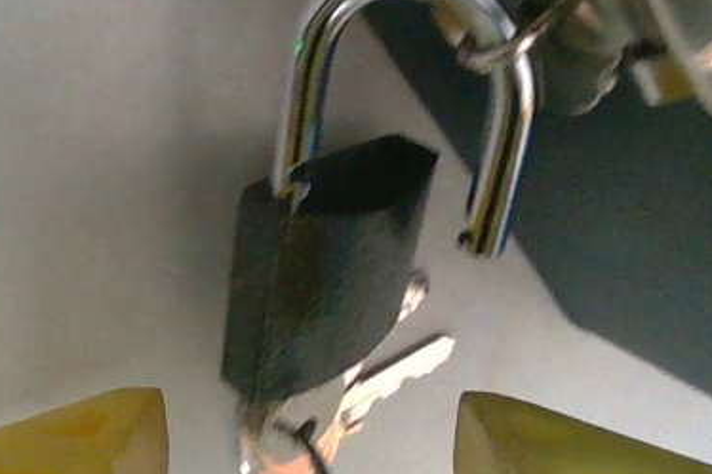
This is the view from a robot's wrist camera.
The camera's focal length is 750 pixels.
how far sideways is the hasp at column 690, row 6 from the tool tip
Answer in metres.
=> About 0.026 m to the right, I think.
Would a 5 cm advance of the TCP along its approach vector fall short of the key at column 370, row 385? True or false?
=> false
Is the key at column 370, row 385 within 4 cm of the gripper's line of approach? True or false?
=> true
